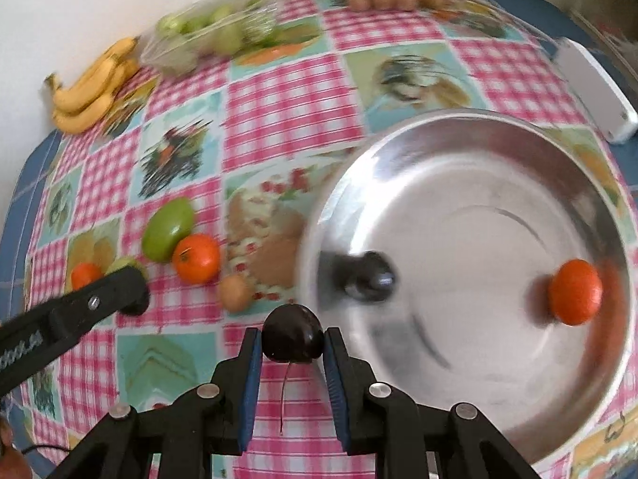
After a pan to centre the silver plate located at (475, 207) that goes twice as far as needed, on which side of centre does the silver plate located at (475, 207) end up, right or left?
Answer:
left
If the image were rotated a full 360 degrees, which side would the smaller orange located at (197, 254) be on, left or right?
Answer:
left
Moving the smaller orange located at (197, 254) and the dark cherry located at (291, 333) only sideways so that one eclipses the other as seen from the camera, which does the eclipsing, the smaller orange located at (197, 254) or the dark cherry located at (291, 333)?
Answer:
the dark cherry
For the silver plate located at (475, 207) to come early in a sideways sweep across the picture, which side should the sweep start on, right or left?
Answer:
right
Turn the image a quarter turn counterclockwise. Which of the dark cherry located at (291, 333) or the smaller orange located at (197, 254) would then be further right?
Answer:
the dark cherry
